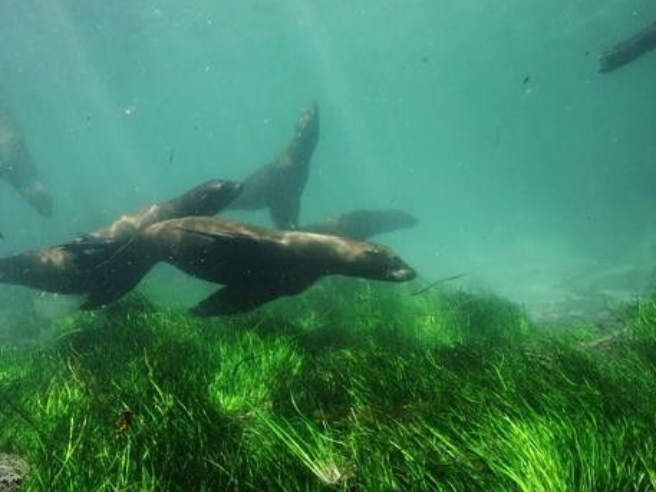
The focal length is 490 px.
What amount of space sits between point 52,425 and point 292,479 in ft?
6.24

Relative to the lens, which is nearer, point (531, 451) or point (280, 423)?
point (531, 451)

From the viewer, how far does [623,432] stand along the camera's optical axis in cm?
218

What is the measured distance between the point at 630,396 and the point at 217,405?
2752 millimetres

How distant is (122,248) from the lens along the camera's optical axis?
6.92m

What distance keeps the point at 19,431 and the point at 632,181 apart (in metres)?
41.0

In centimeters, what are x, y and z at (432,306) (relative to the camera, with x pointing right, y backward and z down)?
(208, -958, 119)

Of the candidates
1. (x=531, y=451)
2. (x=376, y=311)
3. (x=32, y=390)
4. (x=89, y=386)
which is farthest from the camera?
(x=376, y=311)

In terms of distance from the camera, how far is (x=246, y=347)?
5112 mm

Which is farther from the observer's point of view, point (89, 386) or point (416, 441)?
point (89, 386)

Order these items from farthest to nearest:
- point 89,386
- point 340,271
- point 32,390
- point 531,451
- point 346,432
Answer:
1. point 340,271
2. point 32,390
3. point 89,386
4. point 346,432
5. point 531,451

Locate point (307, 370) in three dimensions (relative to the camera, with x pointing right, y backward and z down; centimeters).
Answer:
(-16, -408, 104)

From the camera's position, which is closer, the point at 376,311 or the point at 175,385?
the point at 175,385

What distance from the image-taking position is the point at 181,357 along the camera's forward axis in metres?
4.28

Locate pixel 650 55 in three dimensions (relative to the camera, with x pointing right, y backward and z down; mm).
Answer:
(32789, -48170, -19357)

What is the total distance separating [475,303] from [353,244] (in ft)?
14.4

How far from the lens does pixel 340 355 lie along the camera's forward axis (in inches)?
174

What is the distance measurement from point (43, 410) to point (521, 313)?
8258mm

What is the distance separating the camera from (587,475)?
189 centimetres

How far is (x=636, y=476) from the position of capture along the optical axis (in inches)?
77.8

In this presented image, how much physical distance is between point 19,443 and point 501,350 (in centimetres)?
385

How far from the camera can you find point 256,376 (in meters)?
4.10

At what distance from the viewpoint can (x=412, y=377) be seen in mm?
3554
